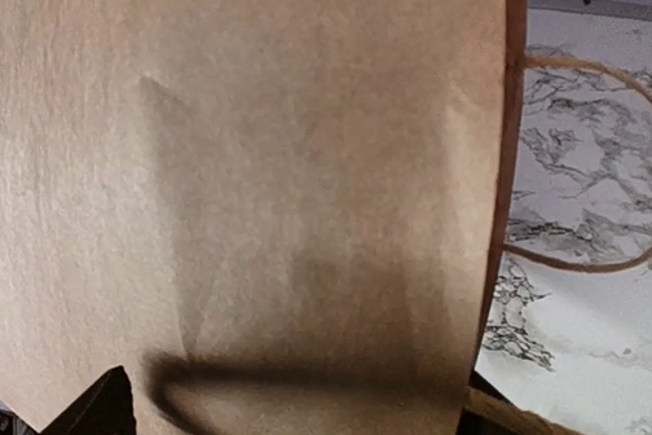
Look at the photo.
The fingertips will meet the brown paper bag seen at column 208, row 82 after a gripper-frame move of 0.015 metres left, 0.064 metres up and 0.025 metres forward.
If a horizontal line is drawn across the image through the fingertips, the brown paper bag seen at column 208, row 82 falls above it.
